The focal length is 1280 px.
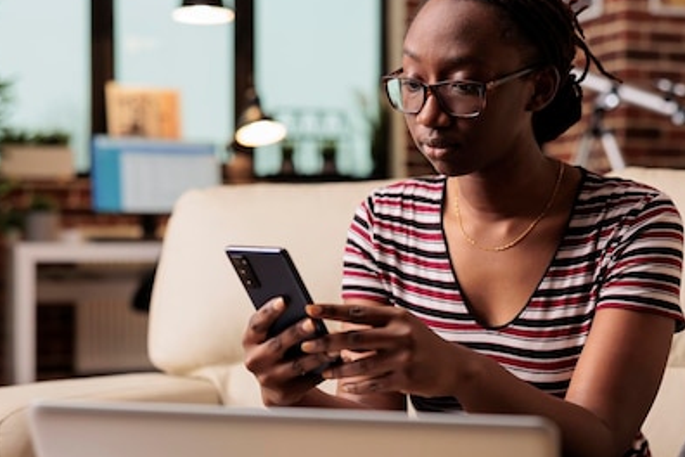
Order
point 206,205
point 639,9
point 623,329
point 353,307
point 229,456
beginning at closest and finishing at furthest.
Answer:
point 229,456
point 353,307
point 623,329
point 206,205
point 639,9

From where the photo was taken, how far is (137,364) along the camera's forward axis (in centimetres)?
571

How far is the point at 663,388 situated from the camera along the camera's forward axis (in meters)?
1.89

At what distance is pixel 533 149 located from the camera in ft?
4.93

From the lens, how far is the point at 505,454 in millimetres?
733

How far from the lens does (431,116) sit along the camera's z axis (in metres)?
1.34

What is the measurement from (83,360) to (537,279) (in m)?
4.39

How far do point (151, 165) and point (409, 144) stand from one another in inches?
58.9

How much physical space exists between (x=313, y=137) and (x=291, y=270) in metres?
5.10

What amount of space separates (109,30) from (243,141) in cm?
188

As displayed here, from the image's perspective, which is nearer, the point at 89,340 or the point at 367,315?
the point at 367,315

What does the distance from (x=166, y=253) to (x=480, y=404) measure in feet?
3.70

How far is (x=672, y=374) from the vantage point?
1892 mm

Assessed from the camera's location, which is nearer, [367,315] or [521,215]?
[367,315]

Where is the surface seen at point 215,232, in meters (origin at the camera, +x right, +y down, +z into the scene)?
(-0.21, 0.01, 2.15)

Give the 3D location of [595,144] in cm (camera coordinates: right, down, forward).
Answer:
(102, -34, 515)

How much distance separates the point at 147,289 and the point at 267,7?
1810 mm

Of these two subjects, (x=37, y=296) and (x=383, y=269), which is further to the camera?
(x=37, y=296)

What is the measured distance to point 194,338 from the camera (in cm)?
211

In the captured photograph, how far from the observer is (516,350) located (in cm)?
143

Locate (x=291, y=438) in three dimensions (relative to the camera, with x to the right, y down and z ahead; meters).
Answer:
(-0.03, 0.13, 0.78)

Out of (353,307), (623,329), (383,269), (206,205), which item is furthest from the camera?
(206,205)

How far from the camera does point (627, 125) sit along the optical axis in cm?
504
